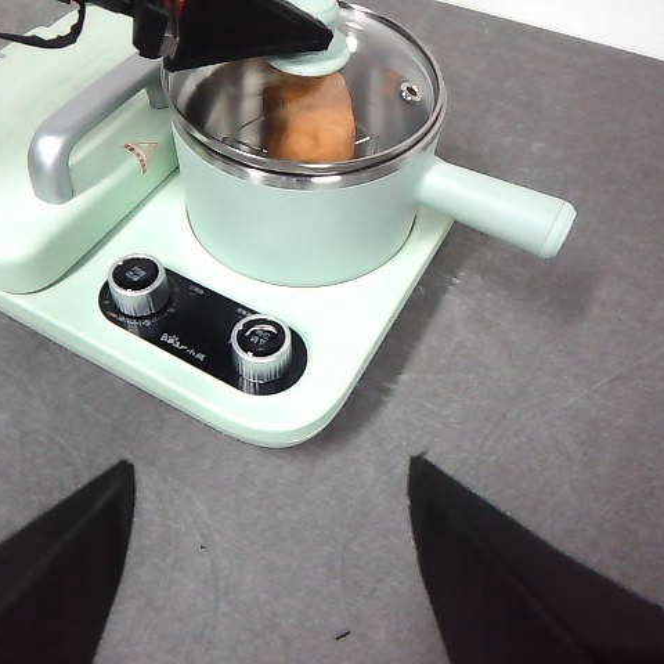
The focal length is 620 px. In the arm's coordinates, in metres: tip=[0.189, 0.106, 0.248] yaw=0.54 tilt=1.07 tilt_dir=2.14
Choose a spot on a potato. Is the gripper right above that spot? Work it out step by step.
Potato: pixel (311, 116)
Spot straight below the gripper: below the image
Offset right in the image ≈ 0.018 m
Offset up in the image ≈ 0.259 m
Image right, in the arm's axes = (cos(yaw), sin(yaw)) = (cos(0.54), sin(0.54)) = (0.858, 0.514)
Image up, in the arm's axes = (-sin(yaw), cos(yaw)) = (-0.514, 0.858)
Move = offset right × image right + offset up × image up = 0.018 × (0.858, 0.514) + 0.259 × (-0.514, 0.858) = (-0.118, 0.231) m
Target = tip + move = (0.189, 0.106) + (-0.118, 0.231) = (0.071, 0.337) m
Length of the move = √((-0.118)² + 0.231²) = 0.259 m
Lined up (within 0.02 m)? 0.259 ≥ 0.02, so no
